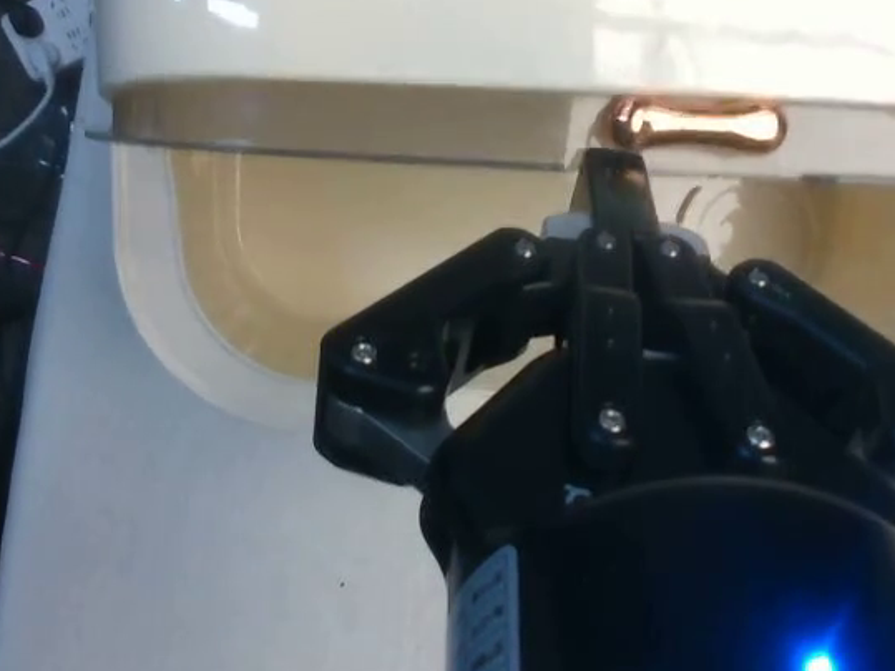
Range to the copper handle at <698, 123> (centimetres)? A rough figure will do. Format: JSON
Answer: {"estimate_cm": 24}
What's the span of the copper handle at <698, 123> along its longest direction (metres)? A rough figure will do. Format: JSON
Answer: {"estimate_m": 0.05}
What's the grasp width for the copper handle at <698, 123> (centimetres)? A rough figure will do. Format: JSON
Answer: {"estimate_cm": 1}
